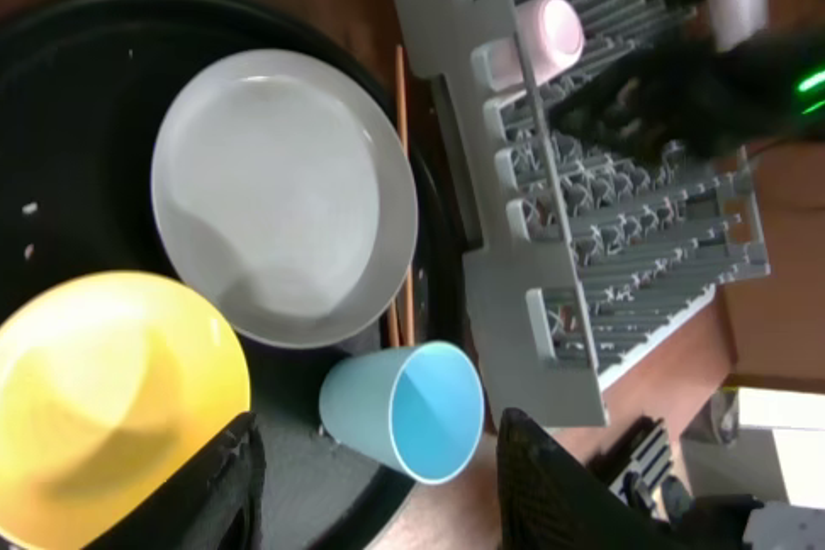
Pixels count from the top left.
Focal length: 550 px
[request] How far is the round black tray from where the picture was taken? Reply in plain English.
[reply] It's roughly 27 centimetres from the lens.
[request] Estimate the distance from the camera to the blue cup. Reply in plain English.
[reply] Maybe 35 centimetres.
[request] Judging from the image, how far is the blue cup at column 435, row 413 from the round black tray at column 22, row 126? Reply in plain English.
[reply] Somewhere around 28 centimetres.
